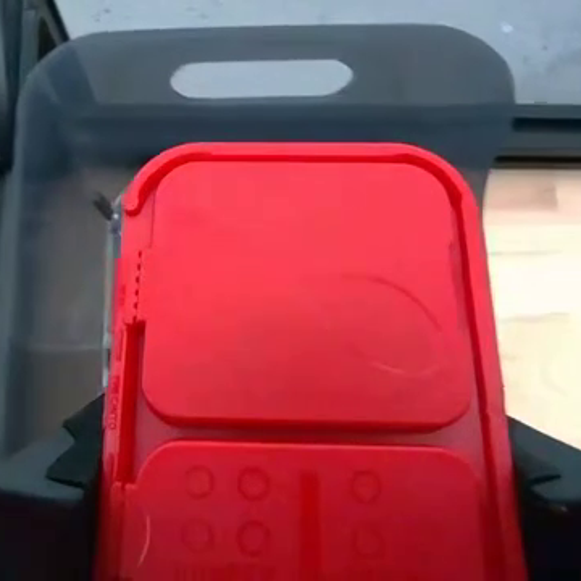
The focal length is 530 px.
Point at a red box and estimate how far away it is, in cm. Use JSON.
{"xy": [310, 462], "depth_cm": 6.1}
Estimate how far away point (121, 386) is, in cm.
6.6
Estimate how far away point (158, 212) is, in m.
0.071
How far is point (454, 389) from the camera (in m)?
0.064
